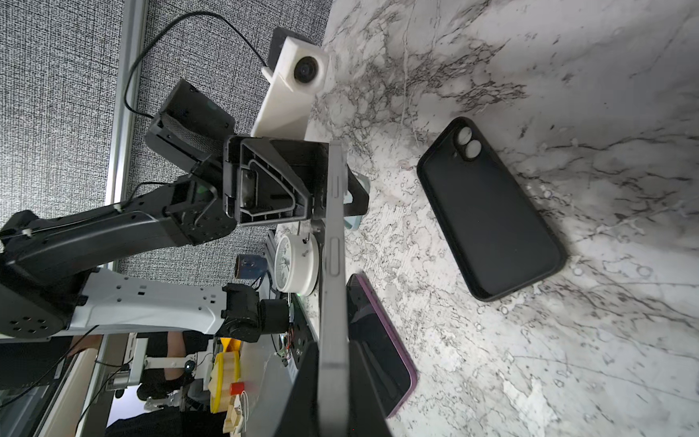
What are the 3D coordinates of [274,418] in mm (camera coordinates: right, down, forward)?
(-160, 391, 571)

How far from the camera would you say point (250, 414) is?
712mm

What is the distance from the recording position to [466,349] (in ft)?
0.78

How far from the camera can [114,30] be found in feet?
1.66

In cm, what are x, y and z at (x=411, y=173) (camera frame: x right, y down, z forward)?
(7.2, -5.1, 32.0)

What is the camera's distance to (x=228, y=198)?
0.22 meters

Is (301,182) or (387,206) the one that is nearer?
(301,182)

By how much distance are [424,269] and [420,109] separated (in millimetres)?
176

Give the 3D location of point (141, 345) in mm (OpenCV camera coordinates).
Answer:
(-636, 363, 796)

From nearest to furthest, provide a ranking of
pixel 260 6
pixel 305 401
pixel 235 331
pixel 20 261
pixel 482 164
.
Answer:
pixel 305 401 < pixel 482 164 < pixel 20 261 < pixel 235 331 < pixel 260 6

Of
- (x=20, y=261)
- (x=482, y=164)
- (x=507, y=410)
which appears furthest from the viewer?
(x=20, y=261)

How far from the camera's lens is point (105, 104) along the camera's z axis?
54.0cm

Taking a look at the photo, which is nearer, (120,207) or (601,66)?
(601,66)

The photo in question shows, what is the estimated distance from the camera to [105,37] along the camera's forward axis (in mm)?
505

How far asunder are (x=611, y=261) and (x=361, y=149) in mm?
315

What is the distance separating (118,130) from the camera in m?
0.55

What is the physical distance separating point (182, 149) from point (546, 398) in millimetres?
347

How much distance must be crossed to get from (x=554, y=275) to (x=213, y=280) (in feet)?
2.72

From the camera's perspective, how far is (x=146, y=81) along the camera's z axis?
564mm

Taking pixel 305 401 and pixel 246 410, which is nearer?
pixel 305 401

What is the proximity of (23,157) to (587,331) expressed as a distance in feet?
2.97

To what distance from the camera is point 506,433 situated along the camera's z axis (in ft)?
0.68

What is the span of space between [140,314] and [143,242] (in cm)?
14.6
